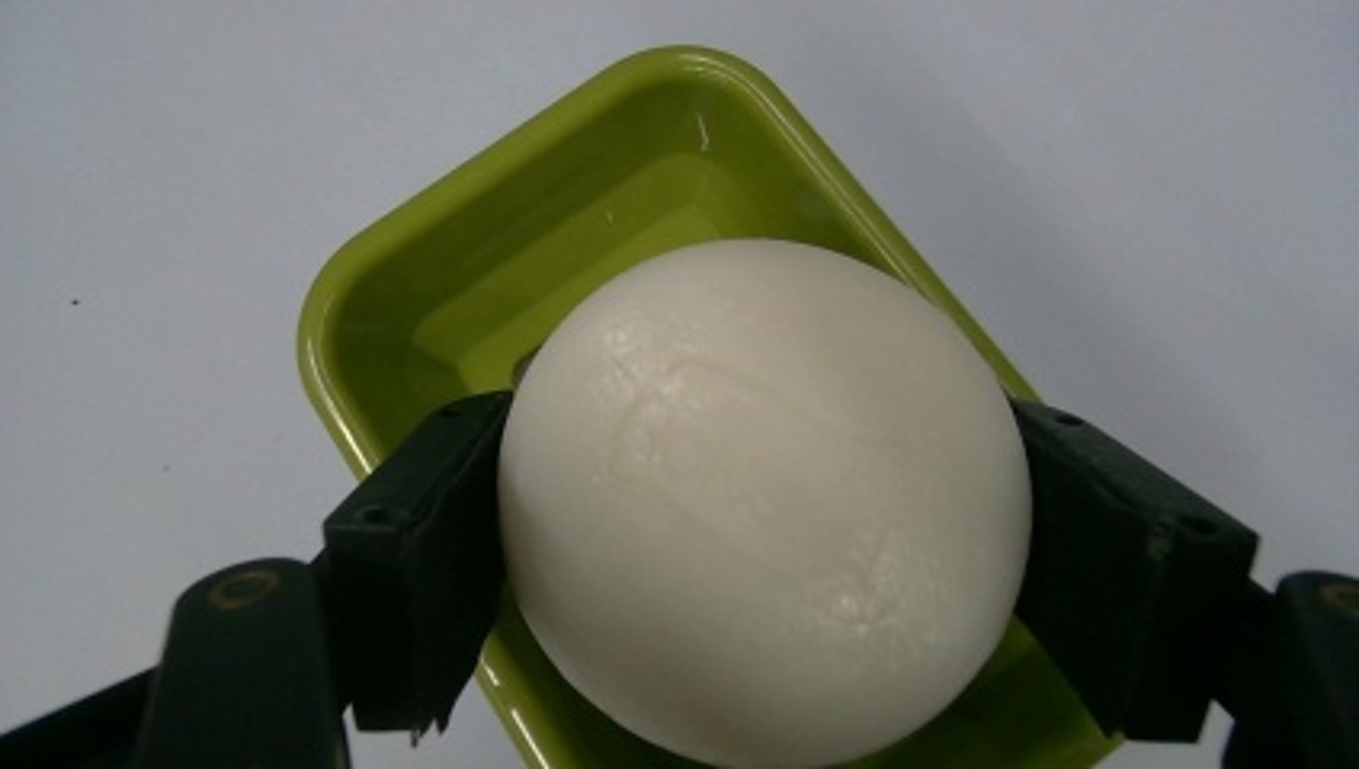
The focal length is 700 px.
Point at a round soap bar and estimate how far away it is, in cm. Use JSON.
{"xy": [767, 472], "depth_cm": 6.8}
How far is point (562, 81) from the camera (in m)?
0.160
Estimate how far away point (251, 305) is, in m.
0.155
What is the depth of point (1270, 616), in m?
0.061
